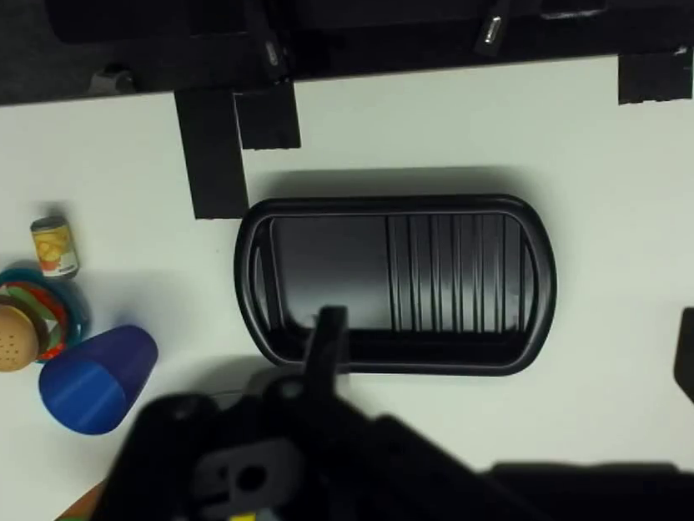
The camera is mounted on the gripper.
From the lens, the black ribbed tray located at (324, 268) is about 526 millimetres away.
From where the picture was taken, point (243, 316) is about 535 millimetres away.
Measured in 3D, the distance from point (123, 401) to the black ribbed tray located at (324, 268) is 206 millimetres.
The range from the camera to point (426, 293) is 512 millimetres.
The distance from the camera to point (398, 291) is 517 millimetres.
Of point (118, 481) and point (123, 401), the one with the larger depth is point (123, 401).
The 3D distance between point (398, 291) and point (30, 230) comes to 326 millimetres.
